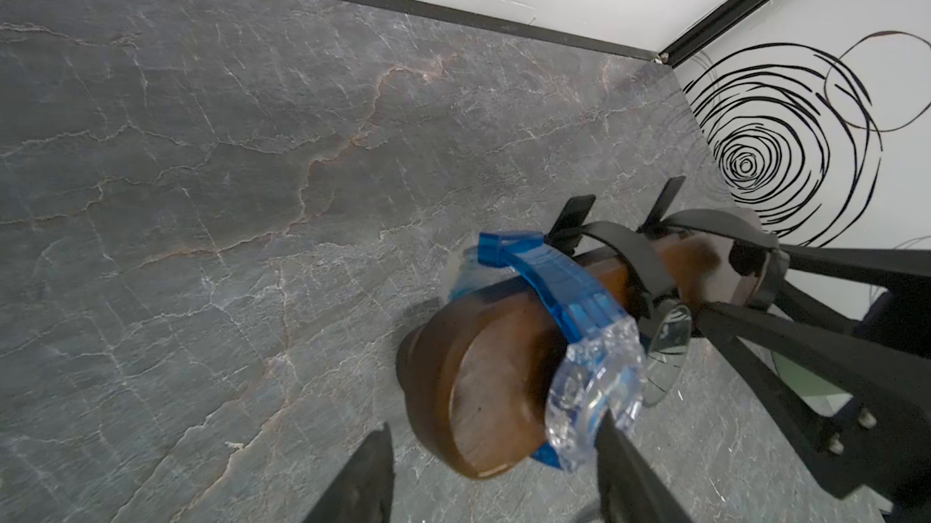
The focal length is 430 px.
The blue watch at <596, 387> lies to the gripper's right.
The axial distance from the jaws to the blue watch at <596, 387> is 0.022 metres.
